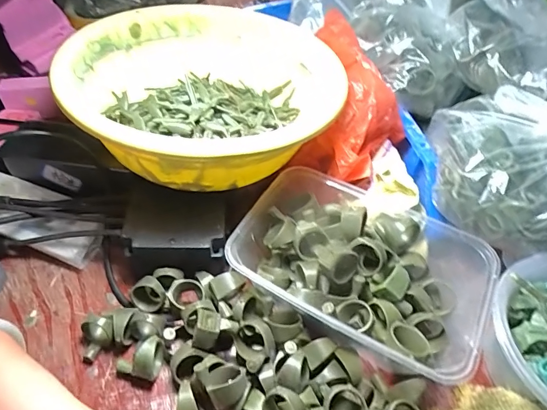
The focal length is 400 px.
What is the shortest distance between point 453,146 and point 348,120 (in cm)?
8.2

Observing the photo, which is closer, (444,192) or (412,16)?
(444,192)

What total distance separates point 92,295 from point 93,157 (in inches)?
4.49

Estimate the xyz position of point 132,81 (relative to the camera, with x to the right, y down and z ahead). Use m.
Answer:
(-0.133, -0.116, 0.363)

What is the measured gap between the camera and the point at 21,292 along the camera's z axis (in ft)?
1.005

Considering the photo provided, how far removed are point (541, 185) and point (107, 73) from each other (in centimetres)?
35.1

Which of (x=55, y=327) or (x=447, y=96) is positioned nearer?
(x=55, y=327)

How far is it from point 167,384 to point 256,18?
348 mm

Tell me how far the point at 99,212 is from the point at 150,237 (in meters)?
0.060

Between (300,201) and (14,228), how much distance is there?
24.5 centimetres

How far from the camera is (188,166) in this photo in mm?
270

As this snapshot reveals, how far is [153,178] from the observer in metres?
0.303

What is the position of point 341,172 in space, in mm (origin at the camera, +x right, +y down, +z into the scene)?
(55, -26, 327)

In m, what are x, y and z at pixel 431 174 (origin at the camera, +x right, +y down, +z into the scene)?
(0.124, -0.025, 0.325)

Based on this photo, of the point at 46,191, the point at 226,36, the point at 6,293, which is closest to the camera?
the point at 6,293

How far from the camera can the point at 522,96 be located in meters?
0.317

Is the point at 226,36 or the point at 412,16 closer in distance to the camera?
the point at 412,16

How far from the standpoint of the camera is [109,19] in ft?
1.182

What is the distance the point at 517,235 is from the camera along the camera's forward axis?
285mm

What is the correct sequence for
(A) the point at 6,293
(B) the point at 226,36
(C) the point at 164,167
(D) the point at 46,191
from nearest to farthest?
(C) the point at 164,167 < (A) the point at 6,293 < (D) the point at 46,191 < (B) the point at 226,36

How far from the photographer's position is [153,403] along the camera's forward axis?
0.265 m

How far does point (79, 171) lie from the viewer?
34.0 cm

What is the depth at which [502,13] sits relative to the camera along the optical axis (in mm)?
325
